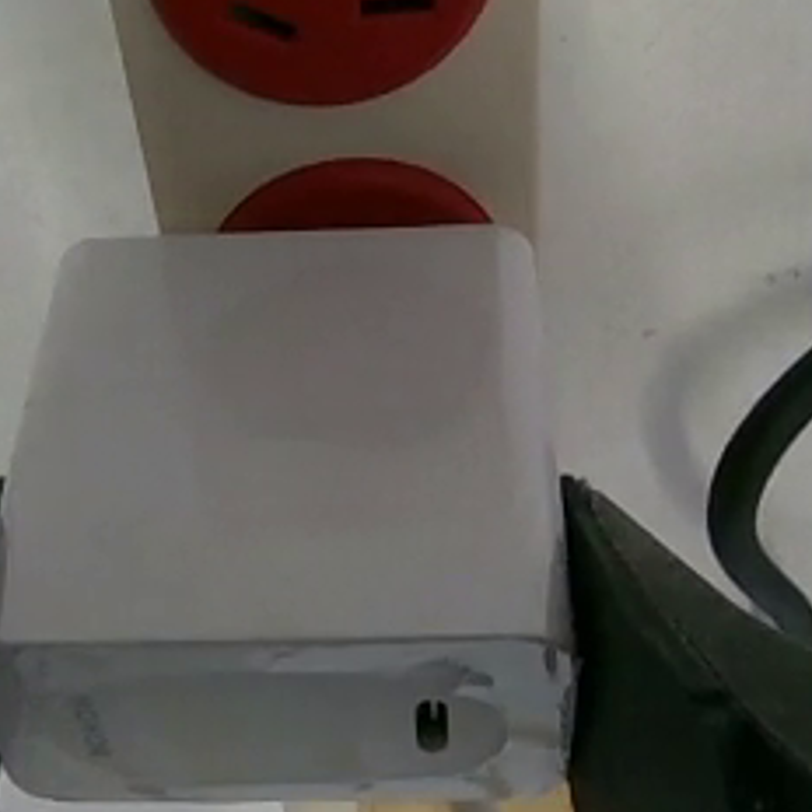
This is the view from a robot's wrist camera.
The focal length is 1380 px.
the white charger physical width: 53 mm
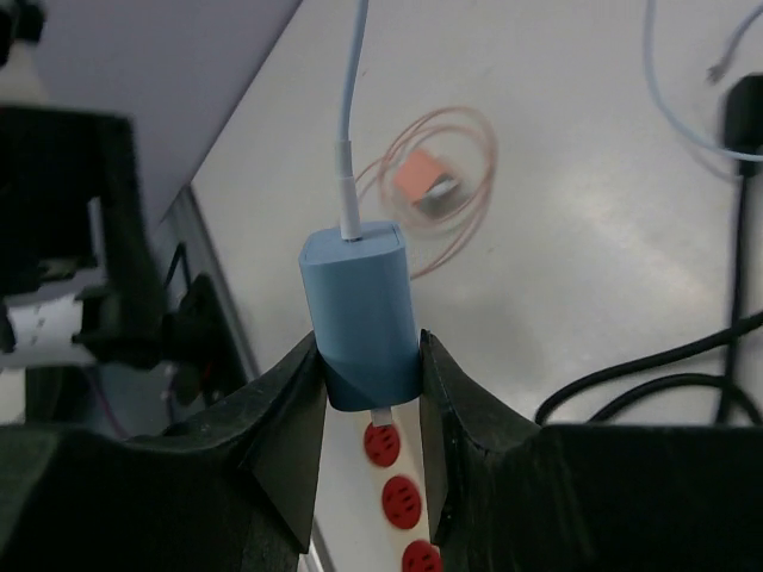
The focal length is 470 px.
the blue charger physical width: 26 mm
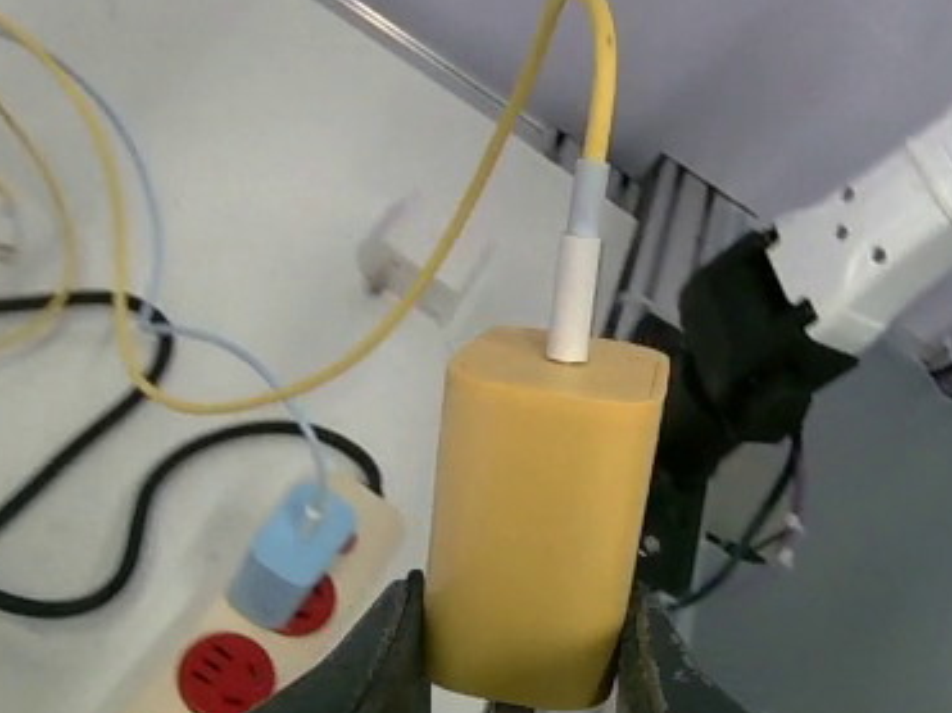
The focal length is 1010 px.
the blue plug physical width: 27 mm
